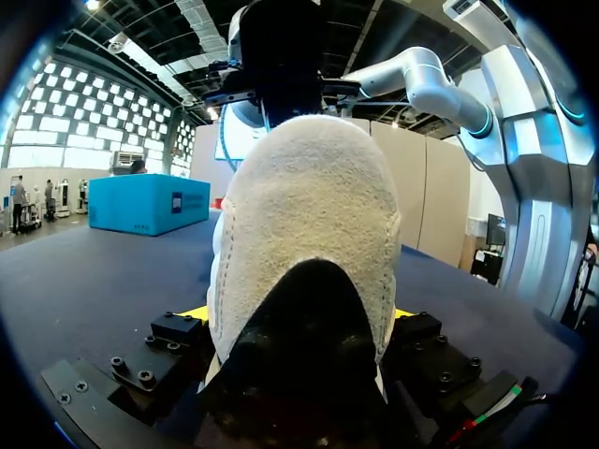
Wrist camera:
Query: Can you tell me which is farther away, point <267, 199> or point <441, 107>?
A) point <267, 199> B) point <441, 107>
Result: B
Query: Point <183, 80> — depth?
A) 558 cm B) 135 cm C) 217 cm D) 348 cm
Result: D
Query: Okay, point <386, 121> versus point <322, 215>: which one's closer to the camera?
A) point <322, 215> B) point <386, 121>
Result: A
